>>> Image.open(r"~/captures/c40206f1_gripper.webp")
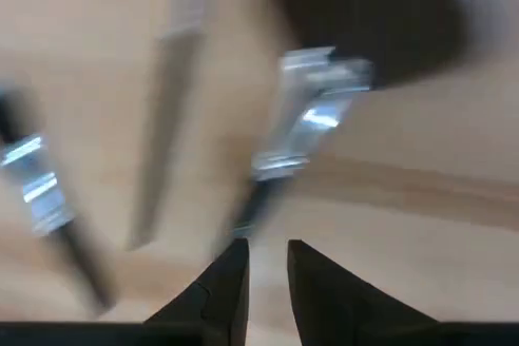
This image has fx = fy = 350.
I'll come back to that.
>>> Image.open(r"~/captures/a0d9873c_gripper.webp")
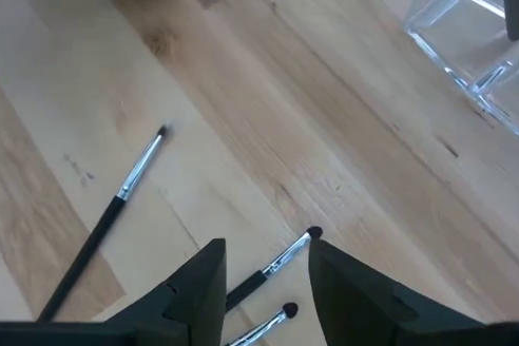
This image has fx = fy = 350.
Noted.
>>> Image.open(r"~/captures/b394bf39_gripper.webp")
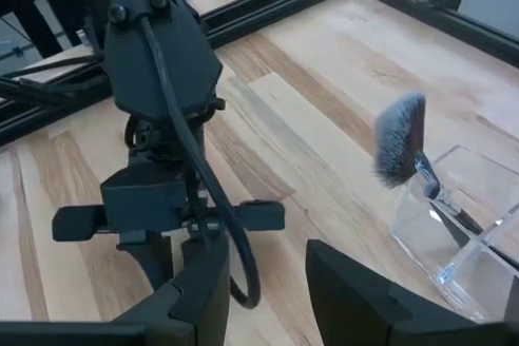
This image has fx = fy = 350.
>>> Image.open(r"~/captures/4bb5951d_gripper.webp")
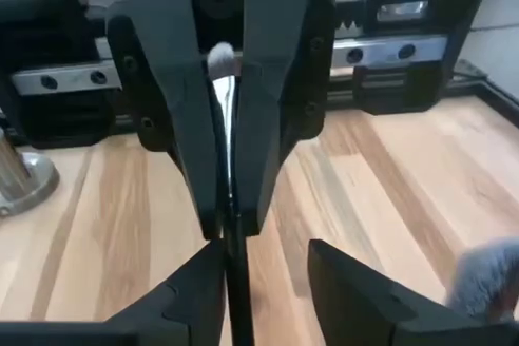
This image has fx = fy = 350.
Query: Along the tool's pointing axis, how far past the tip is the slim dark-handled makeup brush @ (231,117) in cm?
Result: Still 0.8 centimeters.
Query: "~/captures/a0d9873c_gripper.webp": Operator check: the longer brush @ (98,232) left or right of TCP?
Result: The answer is left.
